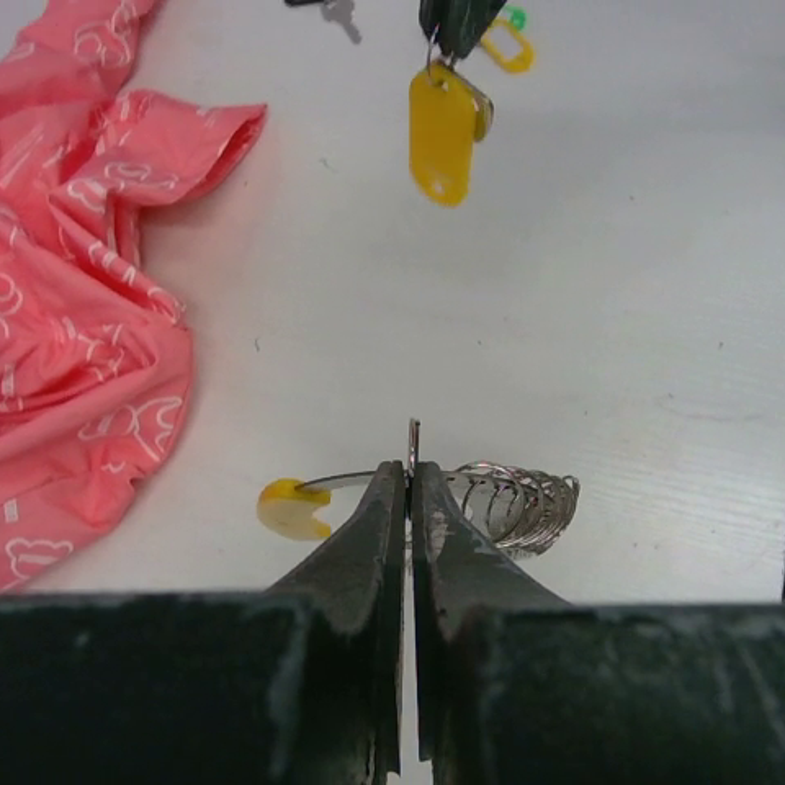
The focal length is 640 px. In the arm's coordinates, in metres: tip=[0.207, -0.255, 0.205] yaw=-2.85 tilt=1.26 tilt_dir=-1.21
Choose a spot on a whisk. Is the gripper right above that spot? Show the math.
Whisk: pixel (515, 504)
Where the gripper would land: (491, 563)
Error right in the picture ≈ 0.024 m
Error up in the picture ≈ -0.005 m, ignoring height (the point only appears above the landing spot because of the viewpoint)
Picture right, in the arm's axes = (cos(yaw), sin(yaw)) = (cos(-2.85), sin(-2.85)) = (-0.958, -0.287)
Picture up, in the arm's axes = (-sin(yaw), cos(yaw)) = (0.287, -0.958)
Move = error right · picture right + error up · picture up = 0.024 · (-0.958, -0.287) + (-0.005) · (0.287, -0.958) = (-0.024, -0.002) m
Target = tip + move = (0.207, -0.255) + (-0.024, -0.002) = (0.183, -0.257) m
Length of the move = √((-0.024)² + (-0.002)²) = 0.024 m
Lined up (within 0.02 m)? 0.024 ≥ 0.02, so no
